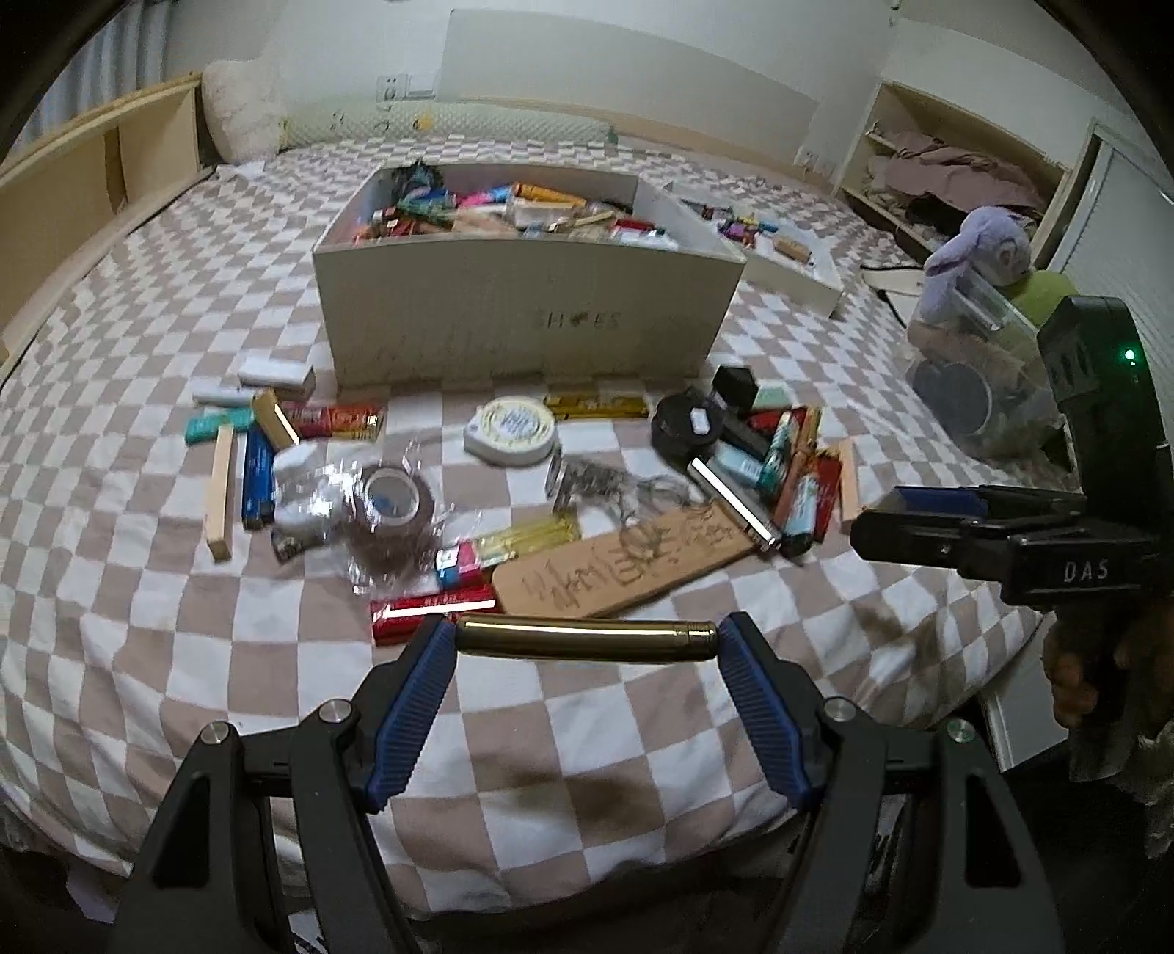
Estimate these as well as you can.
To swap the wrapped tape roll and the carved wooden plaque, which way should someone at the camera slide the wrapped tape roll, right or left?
right
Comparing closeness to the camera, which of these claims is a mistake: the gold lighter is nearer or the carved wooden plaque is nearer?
the carved wooden plaque is nearer
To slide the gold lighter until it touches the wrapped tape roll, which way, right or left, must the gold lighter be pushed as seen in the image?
left
